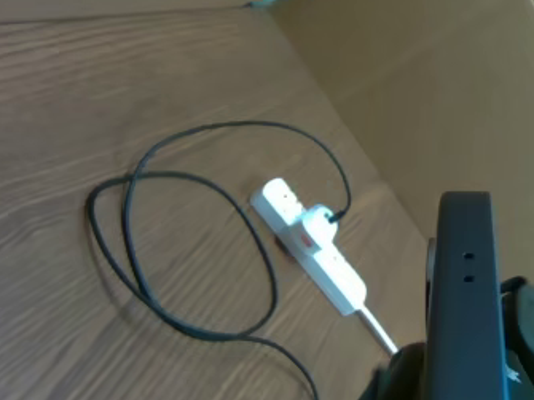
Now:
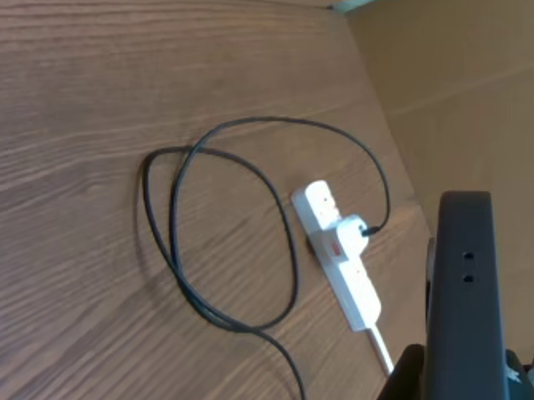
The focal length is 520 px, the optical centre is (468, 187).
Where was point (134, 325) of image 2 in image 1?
[115, 356]
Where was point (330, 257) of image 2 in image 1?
[303, 250]
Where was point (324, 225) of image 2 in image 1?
[289, 221]
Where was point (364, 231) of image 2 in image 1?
[330, 218]
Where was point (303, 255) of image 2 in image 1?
[276, 254]
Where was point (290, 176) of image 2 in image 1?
[245, 180]
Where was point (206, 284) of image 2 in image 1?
[181, 302]
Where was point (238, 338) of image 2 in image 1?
[226, 346]
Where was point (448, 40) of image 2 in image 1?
[375, 13]
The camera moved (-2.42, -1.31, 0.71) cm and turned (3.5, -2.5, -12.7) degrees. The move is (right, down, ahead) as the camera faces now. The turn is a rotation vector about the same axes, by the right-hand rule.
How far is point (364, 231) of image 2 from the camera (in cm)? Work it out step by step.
In image 1: (330, 218)
Lens distortion: small
Corrected for the turn = (330, 218) rotated by (-3.5, 2.5, 12.7) degrees = (347, 221)
Disparity in x = 347 - 364 = -17 px
Pixels from centre = 347 - 468 = -121 px
Depth = (focal length * move right - pixels from centre * move ahead) / disparity = (520 * (-2.42) - (-121) * 0.71) / (-17) = (-1258.4 - (-85.91)) / (-17) = -1172.49 / (-17) = 69.0 cm
